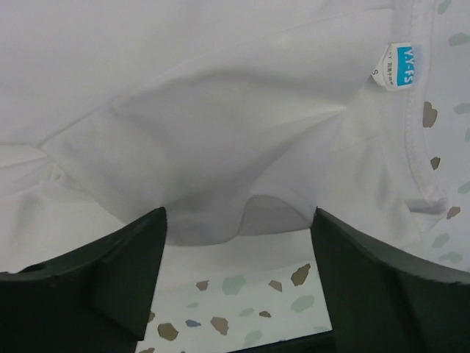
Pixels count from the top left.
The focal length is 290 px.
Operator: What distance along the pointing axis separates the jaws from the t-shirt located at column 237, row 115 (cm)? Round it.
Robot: Around 5 centimetres to go.
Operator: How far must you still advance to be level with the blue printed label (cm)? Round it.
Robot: Something like 7 centimetres.
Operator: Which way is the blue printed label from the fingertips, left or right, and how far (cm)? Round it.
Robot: It comes to 10 centimetres to the right.
